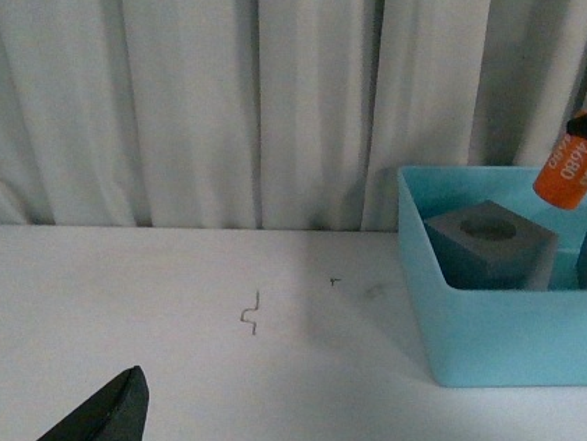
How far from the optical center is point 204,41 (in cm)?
56.0

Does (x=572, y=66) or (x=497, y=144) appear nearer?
(x=572, y=66)

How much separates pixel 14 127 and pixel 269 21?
0.310 meters

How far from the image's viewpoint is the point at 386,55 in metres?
0.560

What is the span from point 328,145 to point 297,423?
31.6 cm

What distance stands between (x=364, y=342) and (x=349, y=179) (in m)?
0.214

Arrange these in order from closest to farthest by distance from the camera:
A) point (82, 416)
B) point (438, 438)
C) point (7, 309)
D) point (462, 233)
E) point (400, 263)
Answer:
point (82, 416)
point (438, 438)
point (462, 233)
point (7, 309)
point (400, 263)

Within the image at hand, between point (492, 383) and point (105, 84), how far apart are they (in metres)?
0.476

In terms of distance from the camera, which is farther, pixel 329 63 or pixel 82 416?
pixel 329 63

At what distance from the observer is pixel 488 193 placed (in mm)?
611

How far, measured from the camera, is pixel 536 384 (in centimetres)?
44.8

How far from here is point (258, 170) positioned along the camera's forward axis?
2.133ft

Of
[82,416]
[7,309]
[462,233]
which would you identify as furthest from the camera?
[7,309]

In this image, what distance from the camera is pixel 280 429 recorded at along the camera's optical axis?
16.36 inches

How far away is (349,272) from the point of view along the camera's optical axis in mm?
601

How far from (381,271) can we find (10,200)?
0.445 meters

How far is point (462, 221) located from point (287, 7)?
0.258 meters

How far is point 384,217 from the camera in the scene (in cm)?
66.7

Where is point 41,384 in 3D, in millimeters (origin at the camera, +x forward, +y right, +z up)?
(462, -211, -137)

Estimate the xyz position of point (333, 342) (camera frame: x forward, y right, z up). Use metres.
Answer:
(0.504, 0.037, -0.112)

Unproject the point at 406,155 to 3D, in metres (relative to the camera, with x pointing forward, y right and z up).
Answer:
(0.615, 0.125, 0.071)

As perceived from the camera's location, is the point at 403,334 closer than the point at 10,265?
Yes

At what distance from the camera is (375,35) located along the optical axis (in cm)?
56.5
